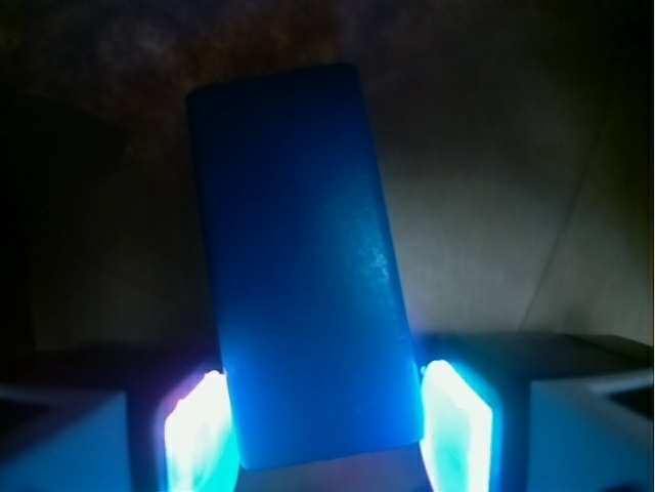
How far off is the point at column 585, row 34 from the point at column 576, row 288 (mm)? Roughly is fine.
around 57 millimetres
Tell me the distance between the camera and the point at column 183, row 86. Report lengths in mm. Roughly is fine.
around 63 millimetres
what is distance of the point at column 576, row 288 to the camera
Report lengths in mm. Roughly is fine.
around 65 millimetres
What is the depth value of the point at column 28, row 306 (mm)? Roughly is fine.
around 71 millimetres
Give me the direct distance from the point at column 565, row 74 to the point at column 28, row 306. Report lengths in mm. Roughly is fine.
around 129 millimetres
